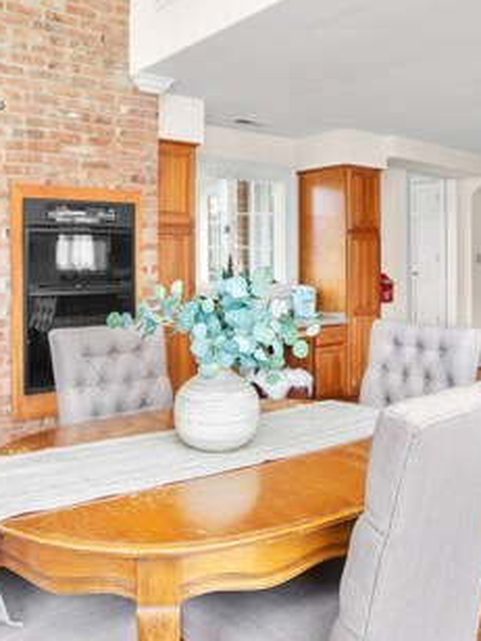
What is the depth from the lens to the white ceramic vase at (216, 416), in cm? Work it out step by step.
Edge pixels: (172, 411), (261, 411)
Real size parallel to the image plane ≈ 25.5 cm
Size in pixels = 261 - 172 = 89 px
Focal length ≈ 630 px
Depth = focal length * real size / size in pixels = 630 * 25.5 / 89 = 180.5 cm
